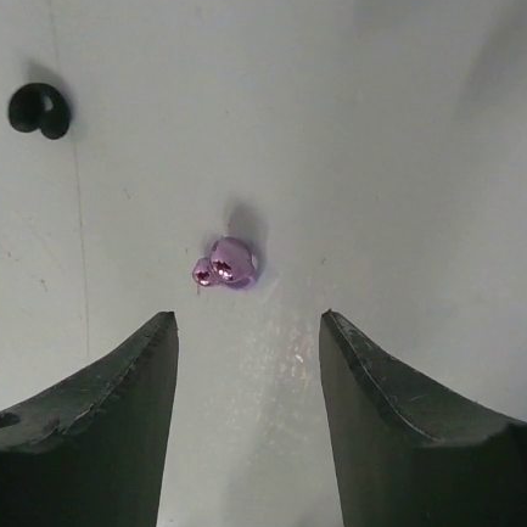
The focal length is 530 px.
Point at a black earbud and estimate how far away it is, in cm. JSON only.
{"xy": [39, 110], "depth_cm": 22.1}
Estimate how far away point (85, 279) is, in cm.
27.5
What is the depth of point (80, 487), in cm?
6.2
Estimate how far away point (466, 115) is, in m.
0.159
